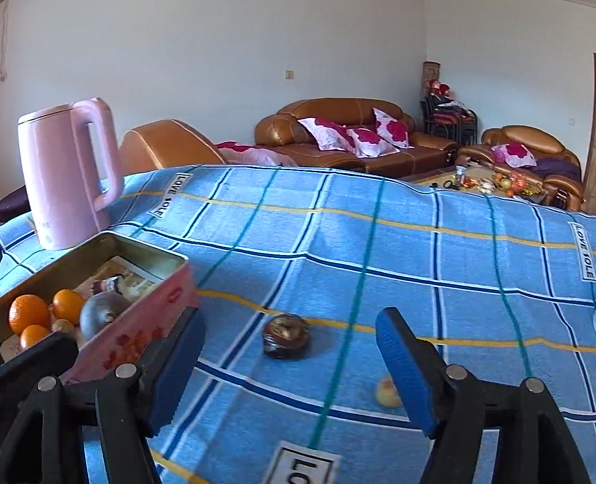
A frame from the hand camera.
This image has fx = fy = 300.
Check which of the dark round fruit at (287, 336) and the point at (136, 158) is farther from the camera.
The point at (136, 158)
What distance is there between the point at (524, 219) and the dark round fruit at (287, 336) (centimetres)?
About 33.9 centimeters
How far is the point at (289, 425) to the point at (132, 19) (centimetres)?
About 256.4 centimeters
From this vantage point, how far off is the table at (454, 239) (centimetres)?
About 31.8 centimeters
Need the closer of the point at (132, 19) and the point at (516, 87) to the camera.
The point at (132, 19)
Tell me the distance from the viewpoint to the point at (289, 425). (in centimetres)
About 16.1 centimeters
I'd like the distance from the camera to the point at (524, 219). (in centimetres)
About 30.7 centimeters
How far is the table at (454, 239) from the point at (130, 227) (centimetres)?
About 44.1 centimeters
